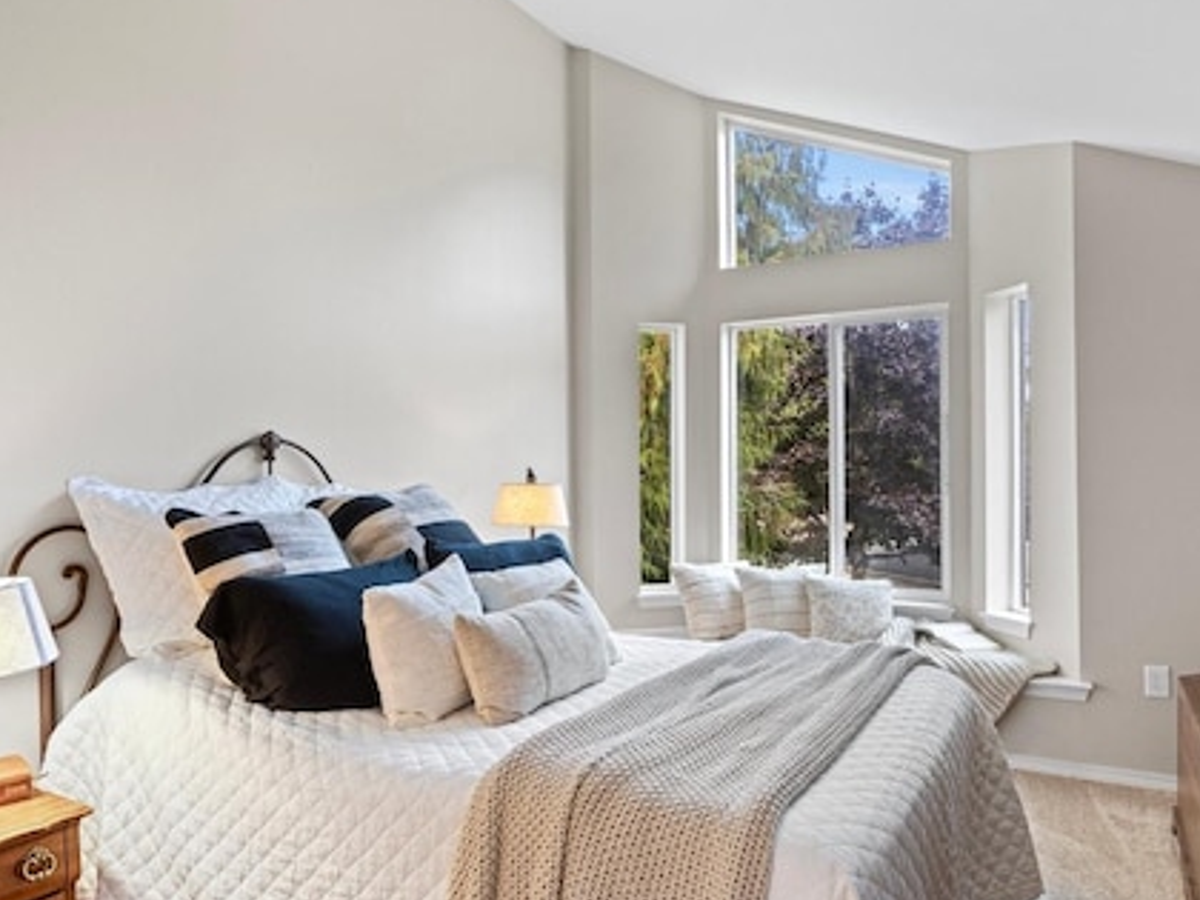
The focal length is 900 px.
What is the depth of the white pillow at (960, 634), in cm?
412.5
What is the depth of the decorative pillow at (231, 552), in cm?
244.6
